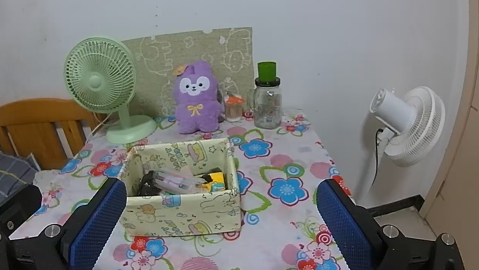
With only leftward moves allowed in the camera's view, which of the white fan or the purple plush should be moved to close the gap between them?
the white fan
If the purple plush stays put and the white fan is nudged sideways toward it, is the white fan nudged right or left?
left
